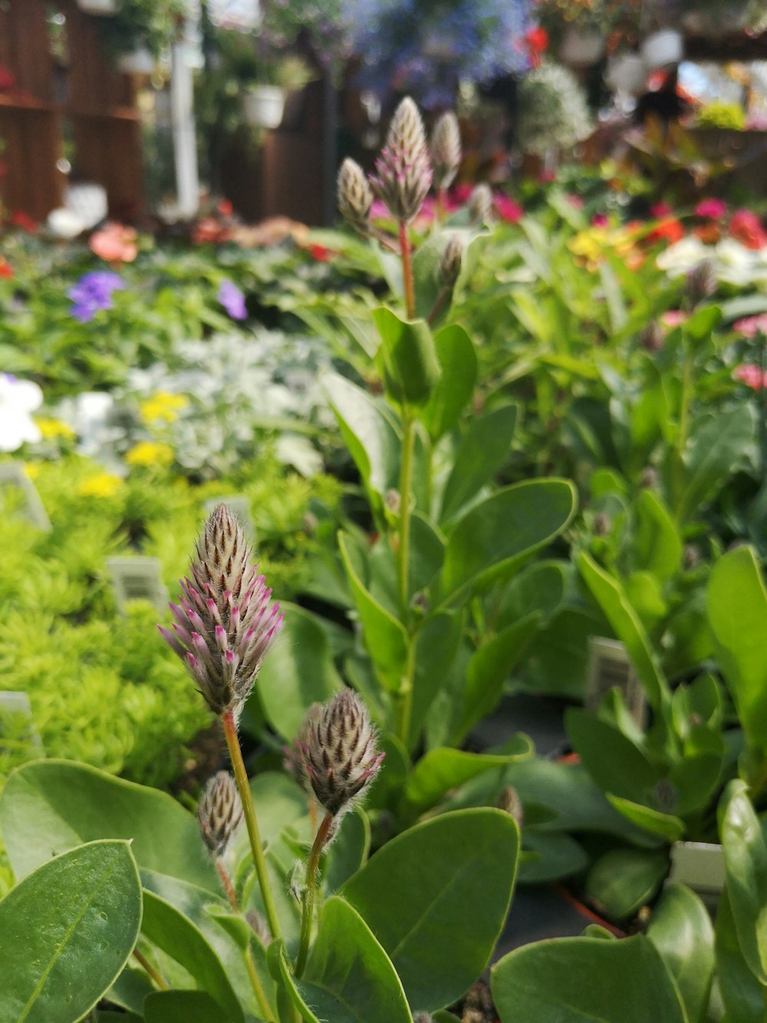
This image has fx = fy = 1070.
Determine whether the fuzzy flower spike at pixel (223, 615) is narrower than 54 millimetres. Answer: yes
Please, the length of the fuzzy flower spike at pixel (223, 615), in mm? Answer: about 52 millimetres
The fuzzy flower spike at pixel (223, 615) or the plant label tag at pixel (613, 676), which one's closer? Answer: the fuzzy flower spike
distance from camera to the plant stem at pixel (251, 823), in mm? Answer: about 292 millimetres
